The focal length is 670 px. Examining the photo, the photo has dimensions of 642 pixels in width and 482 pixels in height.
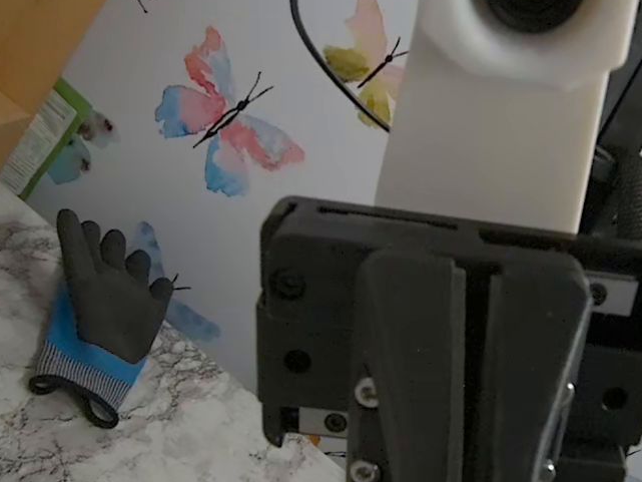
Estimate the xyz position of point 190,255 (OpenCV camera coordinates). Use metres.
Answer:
(-0.136, 0.021, 0.799)

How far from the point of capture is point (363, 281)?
0.126 meters

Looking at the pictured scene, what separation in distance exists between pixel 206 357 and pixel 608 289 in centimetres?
64.1

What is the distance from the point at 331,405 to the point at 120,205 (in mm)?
692

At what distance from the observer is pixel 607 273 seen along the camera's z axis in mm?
140

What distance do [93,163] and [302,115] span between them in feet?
0.763

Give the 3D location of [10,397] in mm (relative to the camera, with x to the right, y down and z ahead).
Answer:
(-220, 112, 536)

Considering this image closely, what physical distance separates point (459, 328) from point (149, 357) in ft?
1.970

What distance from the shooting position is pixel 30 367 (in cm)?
57.1

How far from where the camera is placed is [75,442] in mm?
539

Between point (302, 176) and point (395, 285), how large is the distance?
2.093 feet

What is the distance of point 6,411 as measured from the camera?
52.3cm

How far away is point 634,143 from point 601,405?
0.102 meters

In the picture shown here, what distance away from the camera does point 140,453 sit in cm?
57.1

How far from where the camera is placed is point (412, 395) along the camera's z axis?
107 millimetres

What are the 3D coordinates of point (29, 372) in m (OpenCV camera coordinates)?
(-0.219, 0.100, 0.568)

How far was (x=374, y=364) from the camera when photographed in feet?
0.384

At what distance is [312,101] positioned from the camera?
738 millimetres
